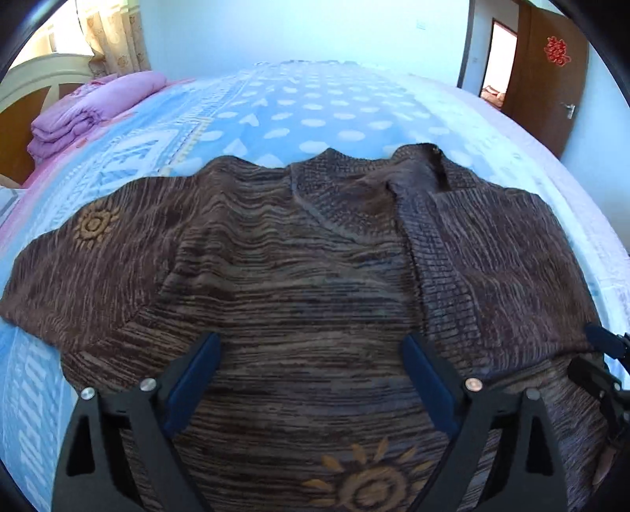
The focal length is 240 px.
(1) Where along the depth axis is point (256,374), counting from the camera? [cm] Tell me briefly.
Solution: Depth: 10 cm.
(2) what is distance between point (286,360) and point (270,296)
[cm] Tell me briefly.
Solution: approx 3 cm
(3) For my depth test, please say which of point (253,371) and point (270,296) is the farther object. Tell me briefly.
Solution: Point (270,296) is the more distant one.
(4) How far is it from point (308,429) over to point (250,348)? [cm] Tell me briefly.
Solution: Roughly 4 cm in a straight line.
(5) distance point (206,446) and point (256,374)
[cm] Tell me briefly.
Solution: Straight line: 4 cm.
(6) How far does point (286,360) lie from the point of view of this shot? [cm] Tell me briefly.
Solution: Estimated at 10 cm.
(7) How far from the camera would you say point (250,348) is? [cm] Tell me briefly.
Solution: Looks like 10 cm.
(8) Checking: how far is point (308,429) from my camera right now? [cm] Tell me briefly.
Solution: It's roughly 8 cm from the lens.
